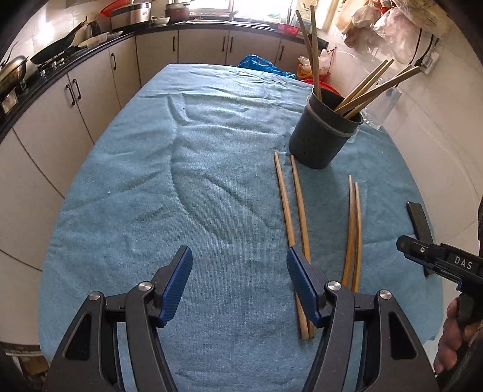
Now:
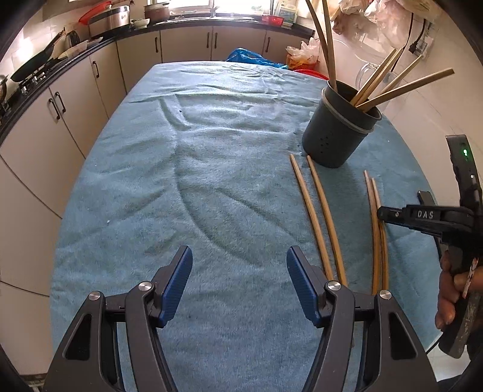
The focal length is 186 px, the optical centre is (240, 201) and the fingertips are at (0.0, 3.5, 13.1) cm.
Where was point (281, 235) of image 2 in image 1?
[253, 219]
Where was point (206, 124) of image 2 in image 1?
[204, 121]
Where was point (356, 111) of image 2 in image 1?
[337, 116]
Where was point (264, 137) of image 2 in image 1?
[253, 136]
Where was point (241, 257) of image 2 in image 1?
[213, 232]
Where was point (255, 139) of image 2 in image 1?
[244, 137]
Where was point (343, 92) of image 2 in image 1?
[329, 100]
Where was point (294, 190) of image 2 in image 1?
[272, 183]
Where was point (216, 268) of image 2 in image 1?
[191, 239]
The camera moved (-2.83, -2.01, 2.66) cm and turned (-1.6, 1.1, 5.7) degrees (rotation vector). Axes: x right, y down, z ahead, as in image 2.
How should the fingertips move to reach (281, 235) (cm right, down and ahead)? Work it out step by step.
In image 1: (253, 219)
Lens distortion: small
Without the rotation = (253, 219) rotated by (1.6, -1.1, -5.7) degrees = (251, 213)
Shift in x = 251 - 281 = -30 px
Pixels from centre = 251 - 240 = 11 px
Depth = (focal length · move right - pixels from centre · move ahead) / shift = (186 · (-2.83) - 11 · 2.66) / (-30) = (-526.38 - 29.26) / (-30) = -555.64 / (-30) = 18.5 cm
Right of the camera ≈ 4.2 cm
Down from the camera ≈ 3.5 cm
From the fingertips = (right, down, depth) - fingertips = (4.2, 3.5, 18.5) - (0.0, 3.5, 13.1) = (4.2, 0.0, 5.4) cm
Would the fingertips close on that exact spot? no
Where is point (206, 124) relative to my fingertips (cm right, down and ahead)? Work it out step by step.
In image 1: (204, 121)
Lens distortion: too large to triangulate
Depth by eye ≈ 24.6 cm
Right of the camera ≈ -4.7 cm
Down from the camera ≈ -11.0 cm
From the fingertips = (right, down, depth) - fingertips = (-4.7, -11.0, 24.6) - (0.0, 3.5, 13.1) = (-4.7, -14.5, 11.5) cm
Would the fingertips close on that exact spot? no
